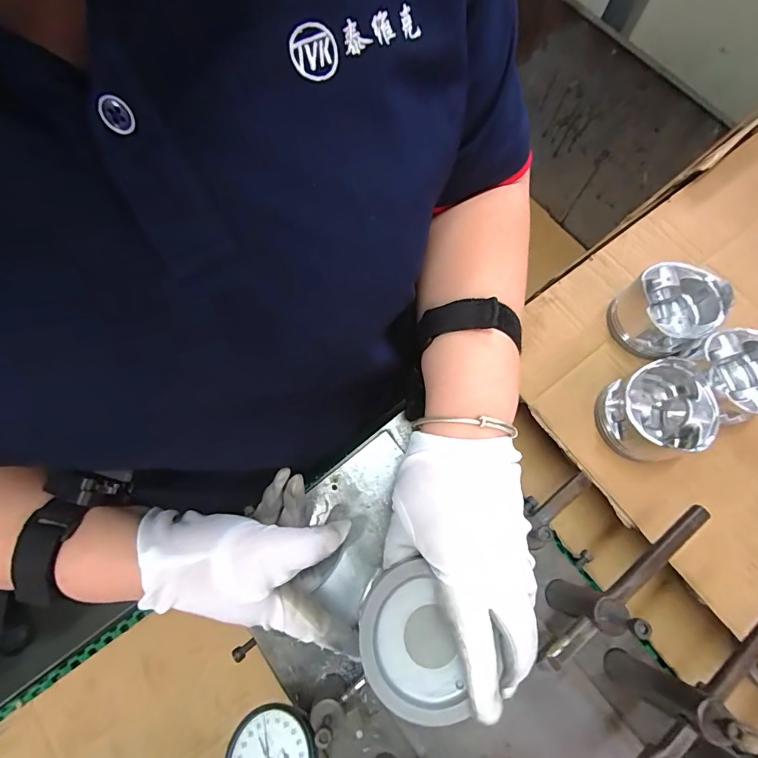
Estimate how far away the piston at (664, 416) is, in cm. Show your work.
Edges: (594, 412), (719, 412)
True span ≈ 11.9 cm
Span in pixels = 719 - 594 = 125 px
Focal length ≈ 420 px
Distance = focal length · true span / span in pixels = 420 · 11.9 / 125 = 40.0 cm
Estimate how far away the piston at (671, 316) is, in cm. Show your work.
Edges: (607, 310), (729, 310)
True span ≈ 12.3 cm
Span in pixels = 729 - 607 = 122 px
Distance = focal length · true span / span in pixels = 420 · 12.3 / 122 = 42.3 cm
